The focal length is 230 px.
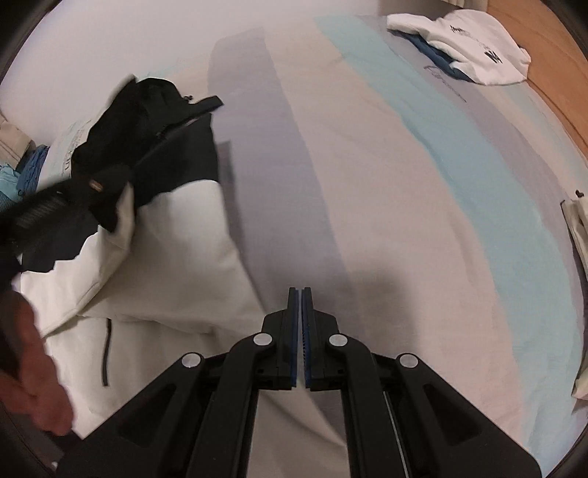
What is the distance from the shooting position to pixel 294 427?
0.126m

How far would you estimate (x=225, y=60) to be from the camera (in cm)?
39.4

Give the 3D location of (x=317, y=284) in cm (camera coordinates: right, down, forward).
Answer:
(1.5, 3.4, 17.8)

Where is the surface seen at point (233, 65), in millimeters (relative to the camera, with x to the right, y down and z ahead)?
(-144, -390, 376)

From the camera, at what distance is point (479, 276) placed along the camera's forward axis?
0.511 feet

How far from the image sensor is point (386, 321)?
0.519 ft

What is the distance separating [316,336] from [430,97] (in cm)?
39.9

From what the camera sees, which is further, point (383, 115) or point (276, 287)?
point (383, 115)

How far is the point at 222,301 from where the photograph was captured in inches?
6.74

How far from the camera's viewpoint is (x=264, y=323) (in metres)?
0.092

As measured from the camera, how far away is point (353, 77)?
0.307 metres

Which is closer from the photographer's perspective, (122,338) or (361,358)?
(361,358)

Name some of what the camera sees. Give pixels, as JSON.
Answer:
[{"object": "folded white garment", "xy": [474, 48]}, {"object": "jacket", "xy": [158, 279]}]

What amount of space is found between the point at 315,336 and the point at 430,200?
7.24 inches

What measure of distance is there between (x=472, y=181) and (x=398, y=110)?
145 mm

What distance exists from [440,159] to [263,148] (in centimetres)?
21.2

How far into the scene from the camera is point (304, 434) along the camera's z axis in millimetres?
123

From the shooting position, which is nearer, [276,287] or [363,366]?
[363,366]
